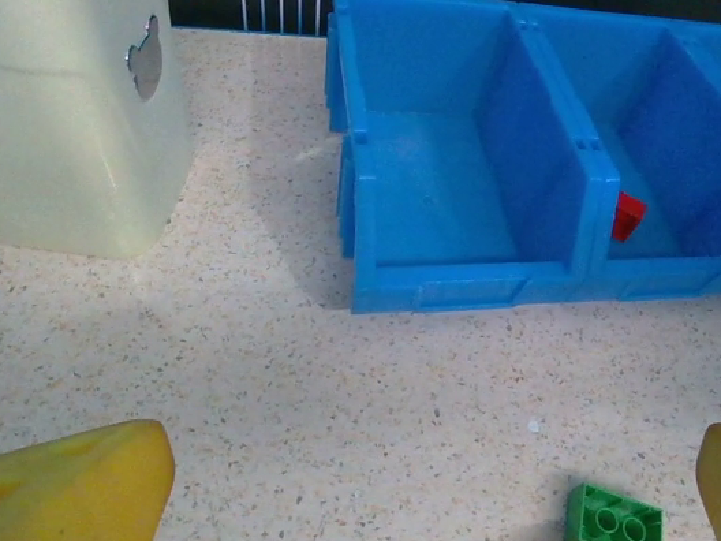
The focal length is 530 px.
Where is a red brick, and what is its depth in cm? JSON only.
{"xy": [628, 216], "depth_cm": 43.2}
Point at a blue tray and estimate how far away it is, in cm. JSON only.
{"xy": [466, 290], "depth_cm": 33.8}
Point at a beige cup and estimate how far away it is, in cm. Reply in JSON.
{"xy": [70, 108], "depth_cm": 25.5}
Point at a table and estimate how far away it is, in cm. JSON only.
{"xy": [262, 381], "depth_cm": 32.5}
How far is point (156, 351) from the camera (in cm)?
32.3
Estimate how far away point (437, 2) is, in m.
0.423
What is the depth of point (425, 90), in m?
0.480
